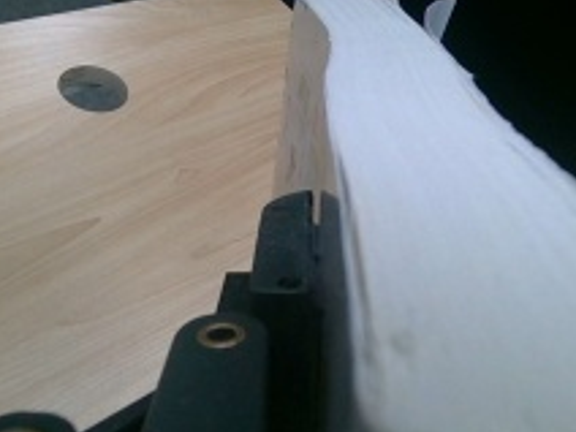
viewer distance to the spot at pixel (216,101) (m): 0.482
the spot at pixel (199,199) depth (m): 0.414
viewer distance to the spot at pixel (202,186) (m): 0.421
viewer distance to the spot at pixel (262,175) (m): 0.449
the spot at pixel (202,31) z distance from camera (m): 0.534
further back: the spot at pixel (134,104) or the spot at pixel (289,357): spot at pixel (134,104)
